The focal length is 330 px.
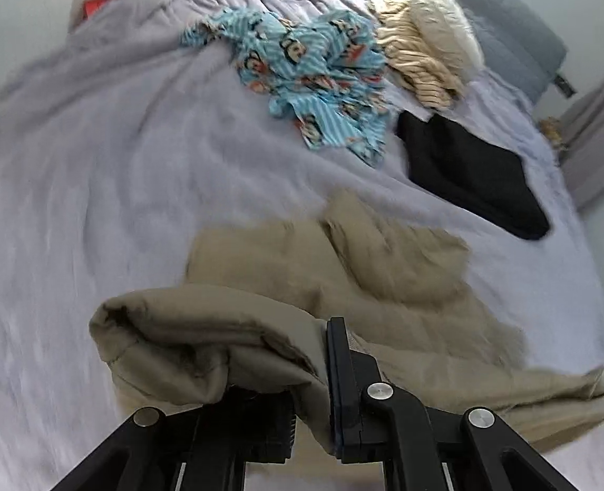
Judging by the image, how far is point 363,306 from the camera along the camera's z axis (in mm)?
412

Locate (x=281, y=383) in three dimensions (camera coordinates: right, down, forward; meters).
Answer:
(-0.006, 0.036, 0.080)

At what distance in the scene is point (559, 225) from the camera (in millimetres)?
845

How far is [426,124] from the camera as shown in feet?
2.276

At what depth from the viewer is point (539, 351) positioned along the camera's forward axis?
515 mm

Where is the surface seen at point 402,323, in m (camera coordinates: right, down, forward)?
(0.138, 0.108, 0.427)

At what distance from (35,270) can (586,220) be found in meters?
2.153

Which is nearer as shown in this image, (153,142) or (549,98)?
(153,142)

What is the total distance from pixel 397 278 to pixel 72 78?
616mm

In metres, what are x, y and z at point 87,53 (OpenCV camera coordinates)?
(-0.396, -0.350, 0.422)

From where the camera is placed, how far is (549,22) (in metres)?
0.983

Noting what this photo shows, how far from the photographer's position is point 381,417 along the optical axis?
0.240 ft

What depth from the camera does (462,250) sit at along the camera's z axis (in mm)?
463

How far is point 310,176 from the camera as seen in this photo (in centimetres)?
50.0

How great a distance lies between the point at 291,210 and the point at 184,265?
0.559ft

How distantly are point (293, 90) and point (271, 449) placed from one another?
643 millimetres

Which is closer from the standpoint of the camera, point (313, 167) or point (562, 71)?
point (313, 167)

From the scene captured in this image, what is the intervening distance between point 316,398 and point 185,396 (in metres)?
0.035

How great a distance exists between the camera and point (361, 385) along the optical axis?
81 mm

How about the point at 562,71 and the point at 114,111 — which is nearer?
the point at 114,111

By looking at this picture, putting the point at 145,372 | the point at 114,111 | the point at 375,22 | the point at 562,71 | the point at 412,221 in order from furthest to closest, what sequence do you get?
the point at 562,71 > the point at 375,22 > the point at 412,221 > the point at 114,111 > the point at 145,372

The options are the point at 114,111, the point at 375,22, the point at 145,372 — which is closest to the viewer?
the point at 145,372

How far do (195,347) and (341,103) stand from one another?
2.095 feet
